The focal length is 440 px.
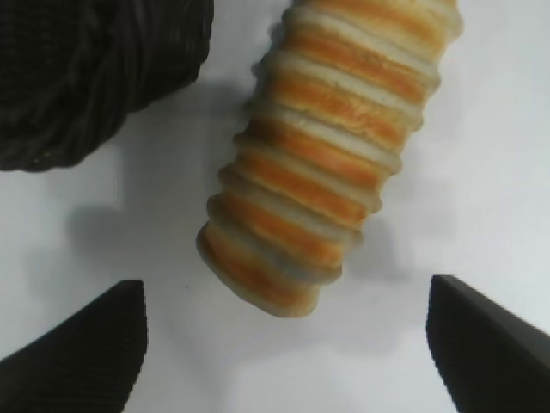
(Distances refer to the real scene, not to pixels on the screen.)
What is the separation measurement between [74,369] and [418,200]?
0.131 meters

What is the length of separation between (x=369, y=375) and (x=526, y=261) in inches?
2.87

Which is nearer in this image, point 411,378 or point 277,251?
point 277,251

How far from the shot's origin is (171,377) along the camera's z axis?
0.607 feet

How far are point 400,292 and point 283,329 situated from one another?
4.9 centimetres

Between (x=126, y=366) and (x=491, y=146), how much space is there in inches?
5.71

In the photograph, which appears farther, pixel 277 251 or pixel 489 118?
pixel 489 118

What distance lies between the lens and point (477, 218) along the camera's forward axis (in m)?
0.168

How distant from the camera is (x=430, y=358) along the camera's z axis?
16.9 cm

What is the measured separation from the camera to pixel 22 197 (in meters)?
0.199

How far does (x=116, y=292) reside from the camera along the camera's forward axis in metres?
0.109

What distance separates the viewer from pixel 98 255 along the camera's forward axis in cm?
19.3

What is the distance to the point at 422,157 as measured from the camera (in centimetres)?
17.2

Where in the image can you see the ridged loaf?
(331, 146)

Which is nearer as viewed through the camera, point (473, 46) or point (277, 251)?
point (277, 251)

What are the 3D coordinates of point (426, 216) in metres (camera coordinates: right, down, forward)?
(0.057, 0.008, 0.171)

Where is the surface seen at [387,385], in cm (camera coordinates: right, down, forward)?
(4.2, 7.3, 17.1)

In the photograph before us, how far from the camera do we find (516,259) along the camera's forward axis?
16.5cm
